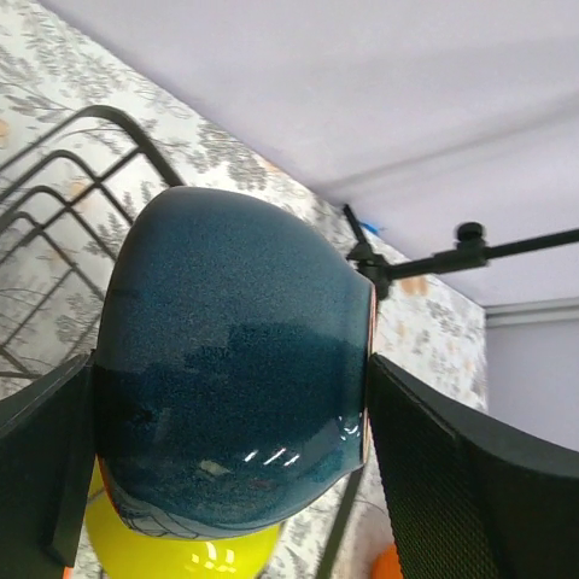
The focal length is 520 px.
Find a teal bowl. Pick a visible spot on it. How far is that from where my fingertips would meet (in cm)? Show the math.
Where the fingertips would meet: pixel (232, 360), depth: about 14.9 cm
Teal bowl: pixel (235, 326), depth: about 13.9 cm
Forward = object depth - fingertip depth = 13.9 - 14.9 = -1.0 cm
Right of the fingertips: about 0.1 cm
Down from the fingertips: about -1.0 cm
Straight-line distance = sqrt(forward^2 + right^2 + down^2) = sqrt((-1.0)^2 + 0.1^2 + (-1.0)^2) = 1.4 cm
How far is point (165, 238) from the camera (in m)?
0.15
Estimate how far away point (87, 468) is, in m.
0.13
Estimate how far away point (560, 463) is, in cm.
6.9
